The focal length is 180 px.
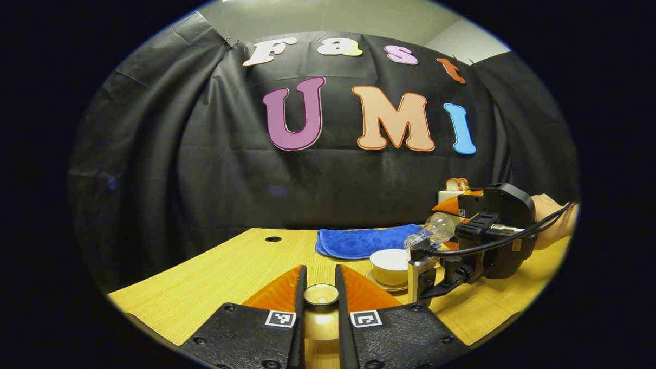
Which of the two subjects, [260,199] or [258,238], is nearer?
[258,238]

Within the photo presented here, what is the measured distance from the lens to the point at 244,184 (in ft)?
2.080

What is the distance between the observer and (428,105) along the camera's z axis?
2.087 ft

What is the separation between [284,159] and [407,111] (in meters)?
0.568

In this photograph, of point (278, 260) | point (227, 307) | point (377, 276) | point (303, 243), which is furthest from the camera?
point (303, 243)

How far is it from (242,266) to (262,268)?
4.6 cm

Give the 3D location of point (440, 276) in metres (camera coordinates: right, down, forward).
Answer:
(0.211, 0.187, 0.226)

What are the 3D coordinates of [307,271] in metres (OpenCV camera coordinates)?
(-0.038, 0.194, 0.301)

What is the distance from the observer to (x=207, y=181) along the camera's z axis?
56.6 cm

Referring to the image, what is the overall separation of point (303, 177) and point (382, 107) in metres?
0.458

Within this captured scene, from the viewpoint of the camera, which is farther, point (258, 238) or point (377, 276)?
point (258, 238)

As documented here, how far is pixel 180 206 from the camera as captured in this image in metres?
0.485

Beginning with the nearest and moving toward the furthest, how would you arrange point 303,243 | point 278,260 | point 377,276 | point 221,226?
point 377,276 → point 278,260 → point 303,243 → point 221,226

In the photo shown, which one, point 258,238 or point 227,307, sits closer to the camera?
point 227,307

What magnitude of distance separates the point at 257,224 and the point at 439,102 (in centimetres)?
106.6

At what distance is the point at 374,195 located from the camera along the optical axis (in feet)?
2.101

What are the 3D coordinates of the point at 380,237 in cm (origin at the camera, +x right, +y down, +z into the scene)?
(14.1, 15.7, 42.5)

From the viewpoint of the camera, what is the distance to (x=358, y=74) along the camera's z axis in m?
0.635

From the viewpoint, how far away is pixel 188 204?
508mm

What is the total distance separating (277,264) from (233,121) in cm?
66.4

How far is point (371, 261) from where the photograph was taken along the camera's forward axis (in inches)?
9.65

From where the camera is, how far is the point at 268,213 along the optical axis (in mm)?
642

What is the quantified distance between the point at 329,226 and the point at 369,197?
7.93 inches
